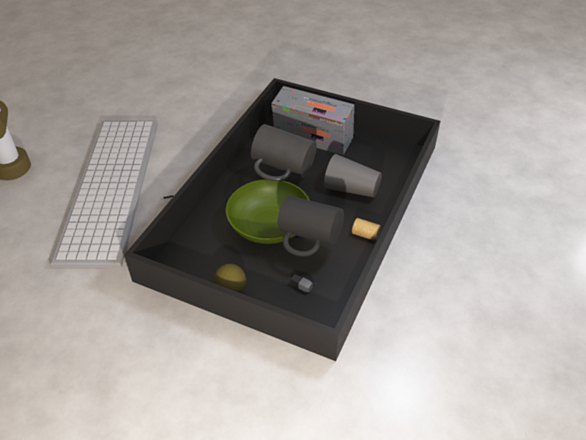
[request] Could you estimate how much farther the keyboard @ <107, 196> is from the camera than the spot at <505, 342>?
[reply] About 0.22 meters
[request] I want to know how far the cup @ <351, 177> is from the camera.
[reply] About 1.23 meters
[request] Is the spot at <284, 9> more remote from the camera than the bowl @ <260, 209>? (Y/N)
[reply] Y
[request] how far away is the mug @ <282, 152> from the camera in this shot
[reply] About 1.23 meters
